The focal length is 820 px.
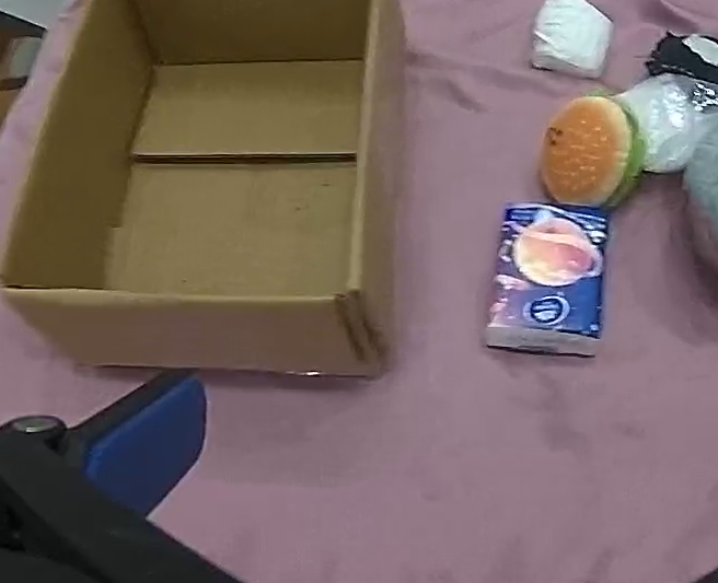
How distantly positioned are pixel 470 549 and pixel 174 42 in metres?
0.32

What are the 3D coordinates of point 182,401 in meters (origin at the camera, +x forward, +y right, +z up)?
(0.130, -0.029, -0.018)

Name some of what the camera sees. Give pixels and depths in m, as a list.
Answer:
- cardboard box (218, 164): 0.445 m

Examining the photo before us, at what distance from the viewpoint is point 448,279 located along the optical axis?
400mm

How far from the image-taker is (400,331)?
39.2 cm

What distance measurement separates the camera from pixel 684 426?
35.0 centimetres

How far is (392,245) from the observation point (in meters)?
0.40

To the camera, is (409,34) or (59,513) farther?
(409,34)

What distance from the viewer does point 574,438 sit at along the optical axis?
35.8cm

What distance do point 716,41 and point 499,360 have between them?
0.23 meters

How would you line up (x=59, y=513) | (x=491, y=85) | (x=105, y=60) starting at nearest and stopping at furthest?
1. (x=59, y=513)
2. (x=105, y=60)
3. (x=491, y=85)

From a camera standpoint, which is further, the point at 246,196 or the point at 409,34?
the point at 409,34

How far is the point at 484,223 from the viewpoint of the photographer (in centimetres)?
41.1

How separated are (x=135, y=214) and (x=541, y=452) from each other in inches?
9.69

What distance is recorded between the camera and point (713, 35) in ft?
1.47

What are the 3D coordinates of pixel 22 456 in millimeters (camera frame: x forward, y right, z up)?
(89, -40, -20)

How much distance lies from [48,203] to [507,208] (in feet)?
0.72

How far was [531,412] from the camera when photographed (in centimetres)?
36.7
